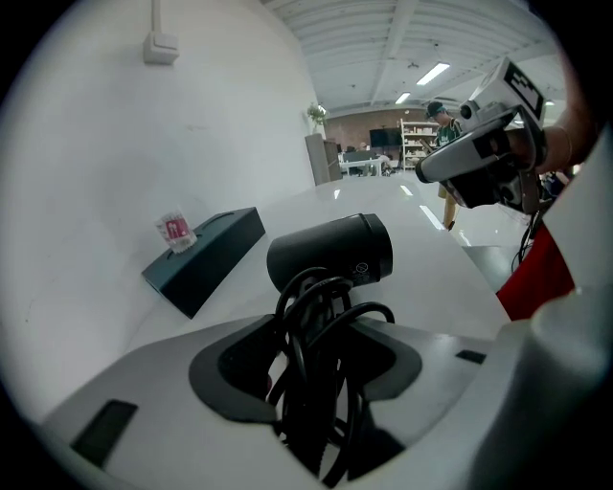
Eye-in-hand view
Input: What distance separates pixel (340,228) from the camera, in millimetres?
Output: roughly 131 millimetres
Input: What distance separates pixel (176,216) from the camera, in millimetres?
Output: roughly 192 millimetres
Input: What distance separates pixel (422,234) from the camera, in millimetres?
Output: roughly 214 millimetres
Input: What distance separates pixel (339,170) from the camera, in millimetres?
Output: roughly 1818 millimetres
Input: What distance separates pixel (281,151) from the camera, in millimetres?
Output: roughly 692 millimetres
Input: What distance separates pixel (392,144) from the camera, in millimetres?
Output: roughly 3943 millimetres
